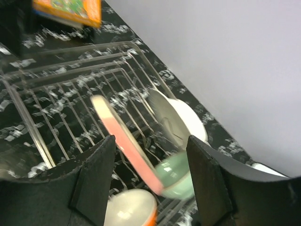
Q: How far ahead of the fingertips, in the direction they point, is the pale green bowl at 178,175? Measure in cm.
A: The pale green bowl at 178,175: 7.3 cm.
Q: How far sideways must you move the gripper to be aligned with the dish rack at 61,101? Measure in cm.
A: 21.7 cm to the left to line up with the dish rack at 61,101.
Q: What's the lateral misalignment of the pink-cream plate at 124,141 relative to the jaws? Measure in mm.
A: Should be 36 mm to the left.
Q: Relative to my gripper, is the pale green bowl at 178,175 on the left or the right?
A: Hmm, right.
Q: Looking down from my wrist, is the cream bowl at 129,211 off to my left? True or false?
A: true
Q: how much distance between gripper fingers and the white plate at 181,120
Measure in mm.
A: About 185 mm from the white plate at 181,120.
